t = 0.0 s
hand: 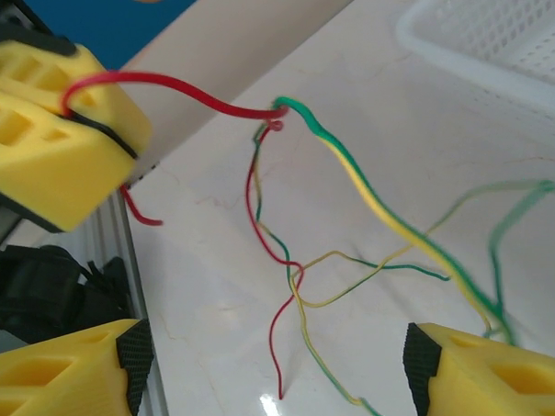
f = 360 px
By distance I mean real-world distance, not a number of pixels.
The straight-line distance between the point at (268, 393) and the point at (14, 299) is 24.8cm.
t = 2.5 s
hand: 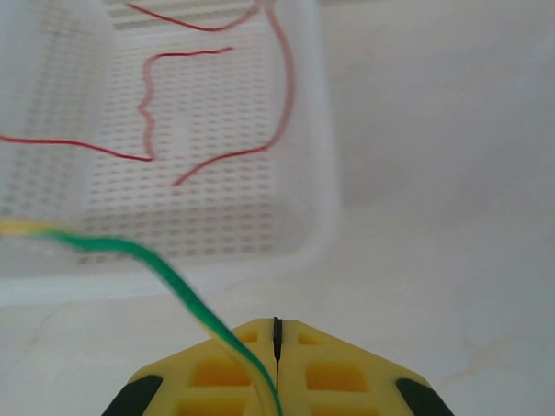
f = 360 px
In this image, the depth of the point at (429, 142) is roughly 33.1cm.
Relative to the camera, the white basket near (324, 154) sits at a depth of 21.6cm.
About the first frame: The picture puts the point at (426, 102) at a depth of 39.3cm.
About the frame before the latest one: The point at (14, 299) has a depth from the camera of 32.6cm.
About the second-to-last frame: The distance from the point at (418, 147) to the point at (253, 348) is 25.7cm.
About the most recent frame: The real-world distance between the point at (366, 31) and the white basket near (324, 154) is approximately 24.9cm.
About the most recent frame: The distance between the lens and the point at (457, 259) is 28.6cm.
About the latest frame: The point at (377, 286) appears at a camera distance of 28.3cm.
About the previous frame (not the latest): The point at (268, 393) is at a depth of 30.8cm.
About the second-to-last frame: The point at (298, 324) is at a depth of 32.9cm.
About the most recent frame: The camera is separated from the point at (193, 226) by 31.1cm.
